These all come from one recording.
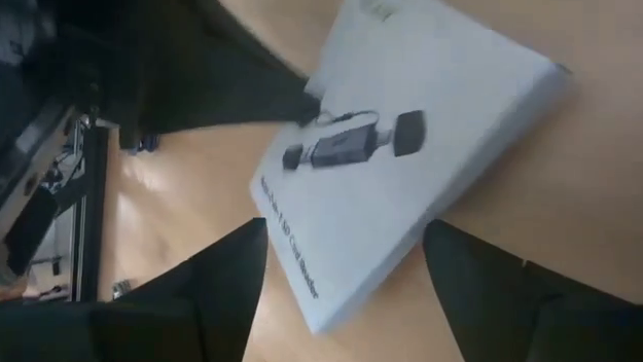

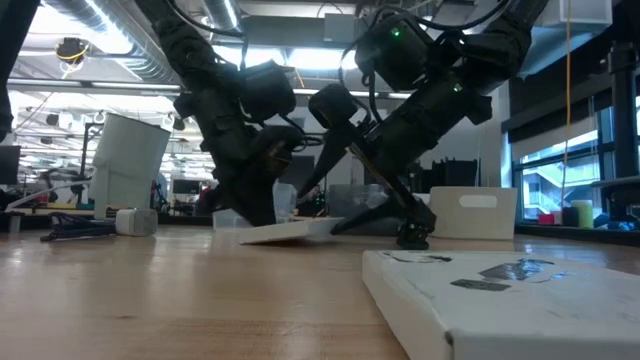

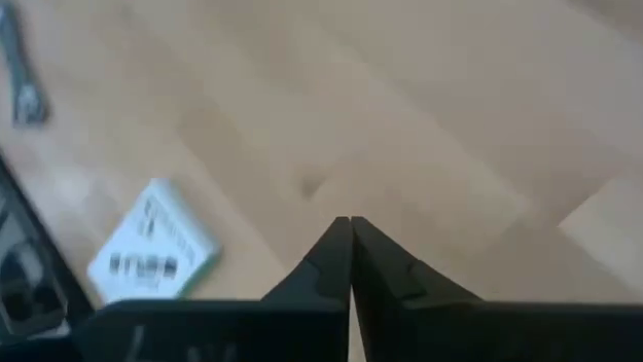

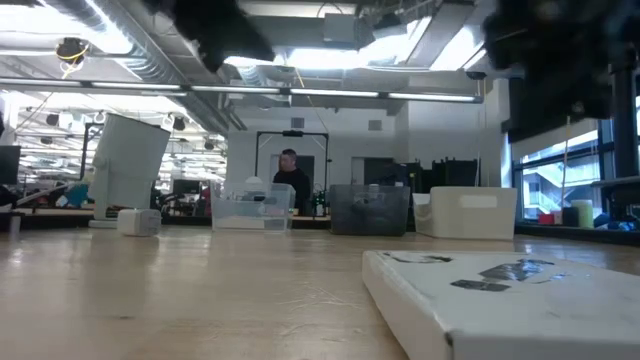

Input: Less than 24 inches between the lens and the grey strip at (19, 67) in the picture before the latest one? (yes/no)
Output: Yes
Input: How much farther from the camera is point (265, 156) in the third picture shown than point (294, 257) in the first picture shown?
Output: 3.6 inches
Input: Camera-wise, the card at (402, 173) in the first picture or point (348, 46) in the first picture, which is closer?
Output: The card at (402, 173) in the first picture
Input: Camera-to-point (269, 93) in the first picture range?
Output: 6.1 inches
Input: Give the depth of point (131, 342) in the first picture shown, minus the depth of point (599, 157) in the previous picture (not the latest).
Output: -5.3 inches
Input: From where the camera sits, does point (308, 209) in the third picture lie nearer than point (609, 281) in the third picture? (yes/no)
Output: No
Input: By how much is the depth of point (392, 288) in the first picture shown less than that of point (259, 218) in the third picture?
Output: 4.3 inches
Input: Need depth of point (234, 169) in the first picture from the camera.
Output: 8.9 inches
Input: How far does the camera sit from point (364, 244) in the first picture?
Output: 4.9 inches
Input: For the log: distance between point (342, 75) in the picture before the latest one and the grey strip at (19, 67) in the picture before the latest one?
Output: 14.3 inches
